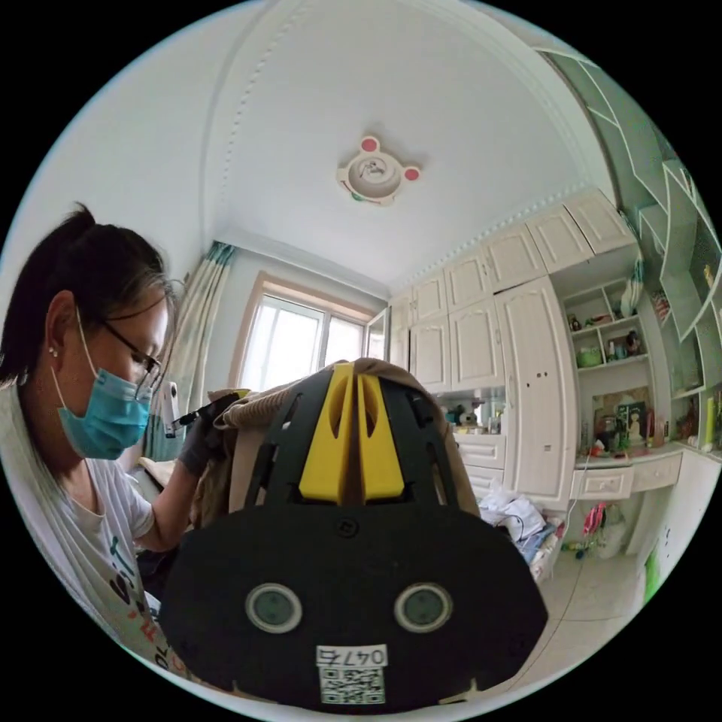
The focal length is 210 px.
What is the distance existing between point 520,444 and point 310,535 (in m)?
1.533

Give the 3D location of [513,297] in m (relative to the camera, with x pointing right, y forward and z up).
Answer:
(1.176, 1.364, 0.531)

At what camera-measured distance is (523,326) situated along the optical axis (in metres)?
1.260

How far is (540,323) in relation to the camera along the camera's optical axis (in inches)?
45.24

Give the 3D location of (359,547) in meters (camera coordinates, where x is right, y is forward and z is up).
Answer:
(-0.001, 0.040, -0.044)

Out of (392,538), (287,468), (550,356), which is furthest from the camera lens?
(550,356)

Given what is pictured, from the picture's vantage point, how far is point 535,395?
1.091m

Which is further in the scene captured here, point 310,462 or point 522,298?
point 522,298

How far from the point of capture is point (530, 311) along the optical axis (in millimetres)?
1225

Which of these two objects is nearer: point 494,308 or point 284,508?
point 284,508

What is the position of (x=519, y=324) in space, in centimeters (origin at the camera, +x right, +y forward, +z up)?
(114.7, 129.0, 29.9)

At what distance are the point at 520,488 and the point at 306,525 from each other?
5.076 feet

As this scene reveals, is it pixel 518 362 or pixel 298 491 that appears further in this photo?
pixel 518 362

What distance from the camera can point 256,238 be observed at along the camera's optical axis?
6.870 feet

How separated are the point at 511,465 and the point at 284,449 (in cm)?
154.3

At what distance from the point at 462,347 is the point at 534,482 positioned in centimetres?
117.6

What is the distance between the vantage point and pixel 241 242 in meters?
2.030

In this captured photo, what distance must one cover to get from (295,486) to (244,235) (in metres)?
2.912

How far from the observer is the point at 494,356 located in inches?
55.62

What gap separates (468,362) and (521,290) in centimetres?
72.4

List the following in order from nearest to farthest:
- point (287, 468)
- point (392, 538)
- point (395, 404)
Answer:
point (392, 538)
point (287, 468)
point (395, 404)

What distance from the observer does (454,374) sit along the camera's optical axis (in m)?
1.690

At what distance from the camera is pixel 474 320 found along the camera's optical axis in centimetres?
164.9
